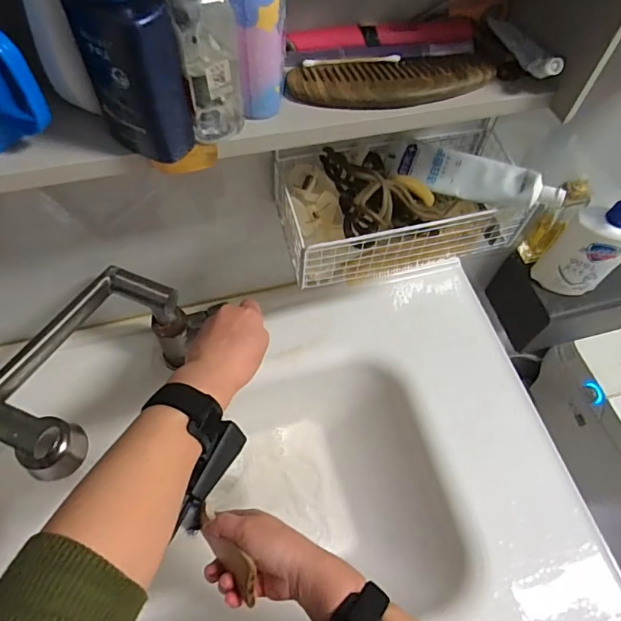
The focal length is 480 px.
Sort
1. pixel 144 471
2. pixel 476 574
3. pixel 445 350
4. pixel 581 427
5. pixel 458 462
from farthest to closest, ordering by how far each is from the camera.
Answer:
pixel 581 427 → pixel 445 350 → pixel 458 462 → pixel 476 574 → pixel 144 471

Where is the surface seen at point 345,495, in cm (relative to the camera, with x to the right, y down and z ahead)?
(4.8, 24.8, 64.3)

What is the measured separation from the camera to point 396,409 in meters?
0.618

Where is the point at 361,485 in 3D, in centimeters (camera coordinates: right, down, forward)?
(6.7, 23.2, 63.5)

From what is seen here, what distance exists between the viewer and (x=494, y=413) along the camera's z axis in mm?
588

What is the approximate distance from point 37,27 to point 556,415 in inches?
49.02

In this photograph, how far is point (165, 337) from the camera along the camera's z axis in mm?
525

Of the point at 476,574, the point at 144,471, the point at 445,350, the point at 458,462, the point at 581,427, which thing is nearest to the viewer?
the point at 144,471

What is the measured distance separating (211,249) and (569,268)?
0.487m

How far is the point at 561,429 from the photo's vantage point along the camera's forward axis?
3.813 ft

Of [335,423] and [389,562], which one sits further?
[335,423]

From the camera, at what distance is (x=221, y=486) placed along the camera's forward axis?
25.87 inches

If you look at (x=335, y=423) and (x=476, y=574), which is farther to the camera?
(x=335, y=423)

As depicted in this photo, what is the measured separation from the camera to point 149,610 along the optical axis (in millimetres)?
540

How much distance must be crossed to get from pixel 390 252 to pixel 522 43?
0.190 metres

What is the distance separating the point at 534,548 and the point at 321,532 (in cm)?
25.6

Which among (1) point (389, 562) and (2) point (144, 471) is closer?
(2) point (144, 471)

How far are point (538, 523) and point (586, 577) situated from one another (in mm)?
64

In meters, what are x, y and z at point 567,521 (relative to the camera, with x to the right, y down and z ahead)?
(0.284, 0.233, 0.528)

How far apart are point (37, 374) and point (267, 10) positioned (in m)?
0.447

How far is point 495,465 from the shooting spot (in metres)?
0.559

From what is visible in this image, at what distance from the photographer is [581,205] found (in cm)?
61.4

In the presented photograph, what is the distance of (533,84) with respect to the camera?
1.149ft
